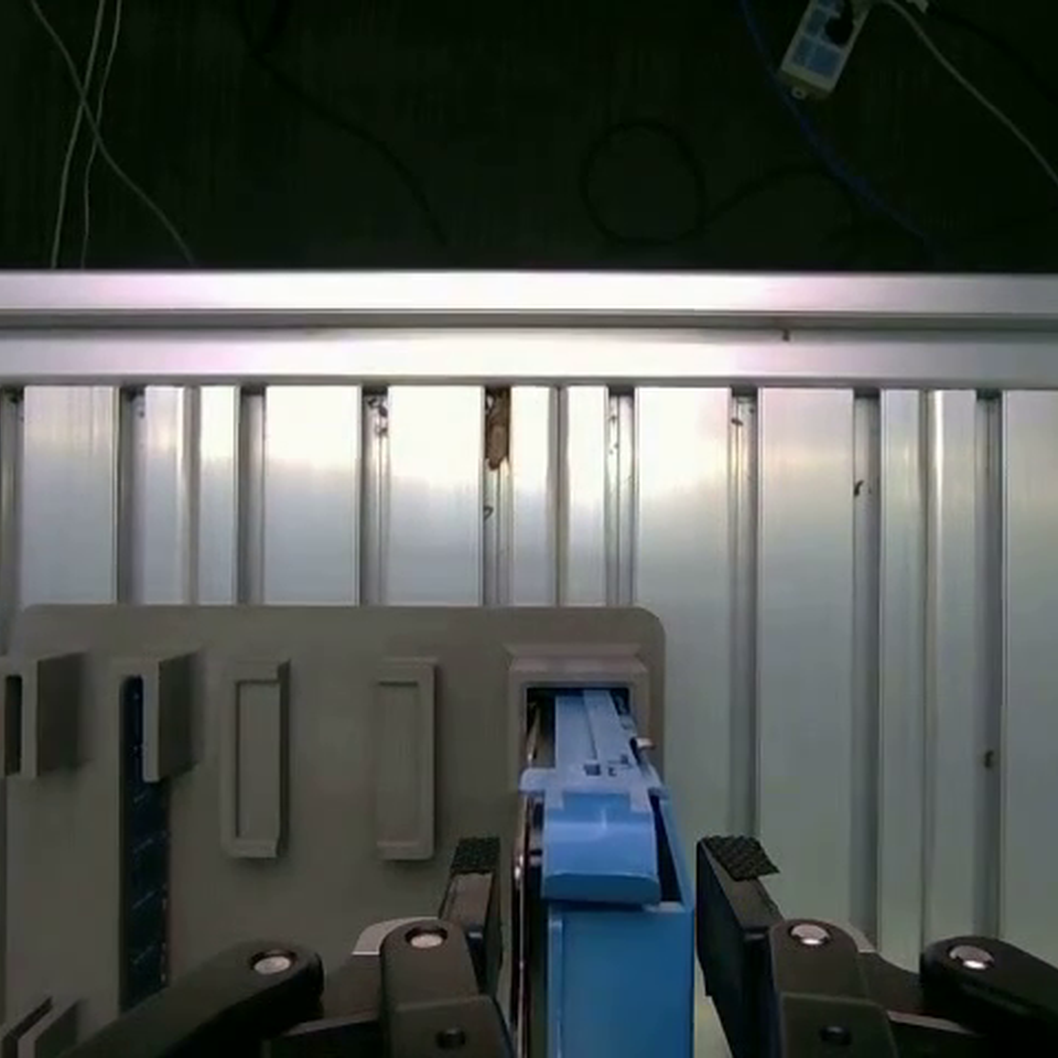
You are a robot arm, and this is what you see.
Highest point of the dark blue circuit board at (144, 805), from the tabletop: 2.8cm
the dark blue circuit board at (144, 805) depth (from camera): 25.9cm
